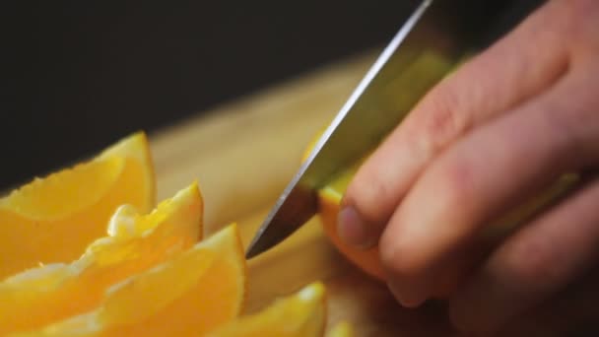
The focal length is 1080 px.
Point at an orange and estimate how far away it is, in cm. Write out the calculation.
Pixel: (486, 235)
Endpoints: (324, 226), (578, 180)
Size in the image = √((578 - 324)² + (226 - 180)²) = 258 px
Actual size ≈ 7.0 cm
Depth = focal length · actual size / size in the image = 1080 · 7.0 / 258 = 29.3 cm
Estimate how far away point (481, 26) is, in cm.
32.0
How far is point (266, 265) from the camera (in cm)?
32.5
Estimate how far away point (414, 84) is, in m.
0.305
